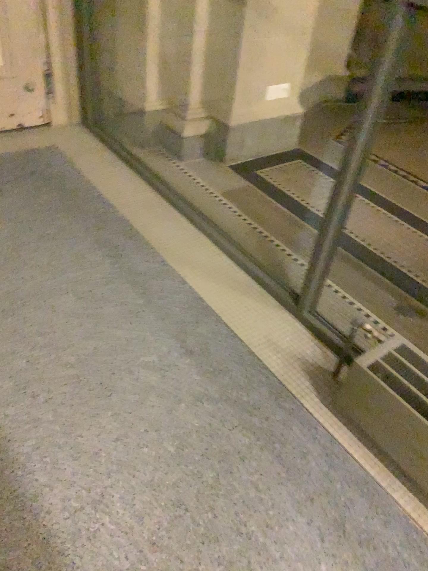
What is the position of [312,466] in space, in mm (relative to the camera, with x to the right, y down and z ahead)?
(295, 557, 1409)

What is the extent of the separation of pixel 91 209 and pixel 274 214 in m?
0.94

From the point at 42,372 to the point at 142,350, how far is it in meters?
0.34

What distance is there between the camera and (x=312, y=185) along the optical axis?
2816mm

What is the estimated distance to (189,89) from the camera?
108 inches

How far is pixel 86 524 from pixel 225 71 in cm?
240

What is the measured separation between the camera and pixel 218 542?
4.00 ft

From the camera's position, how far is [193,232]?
7.55 feet

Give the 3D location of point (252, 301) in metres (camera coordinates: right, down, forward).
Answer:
(0.16, 0.09, 1.95)

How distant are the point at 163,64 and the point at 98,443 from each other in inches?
85.5

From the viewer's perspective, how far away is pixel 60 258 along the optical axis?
2029mm

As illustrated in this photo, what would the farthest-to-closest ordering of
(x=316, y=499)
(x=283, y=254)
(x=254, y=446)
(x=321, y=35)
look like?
(x=321, y=35) → (x=283, y=254) → (x=254, y=446) → (x=316, y=499)

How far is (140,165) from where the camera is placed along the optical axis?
2.73 meters

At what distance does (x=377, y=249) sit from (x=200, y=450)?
146 centimetres

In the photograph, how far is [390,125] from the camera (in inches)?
150

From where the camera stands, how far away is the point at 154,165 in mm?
2744

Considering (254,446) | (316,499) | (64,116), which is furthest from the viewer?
(64,116)

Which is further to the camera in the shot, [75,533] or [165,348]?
[165,348]

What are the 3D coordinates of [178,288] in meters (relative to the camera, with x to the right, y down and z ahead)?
(-0.14, 0.03, 1.96)

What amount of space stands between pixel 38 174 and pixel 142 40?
3.13 ft

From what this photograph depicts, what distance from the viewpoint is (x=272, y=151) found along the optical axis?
3057mm

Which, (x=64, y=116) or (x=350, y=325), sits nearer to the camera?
(x=350, y=325)

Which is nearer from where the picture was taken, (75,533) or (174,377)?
(75,533)
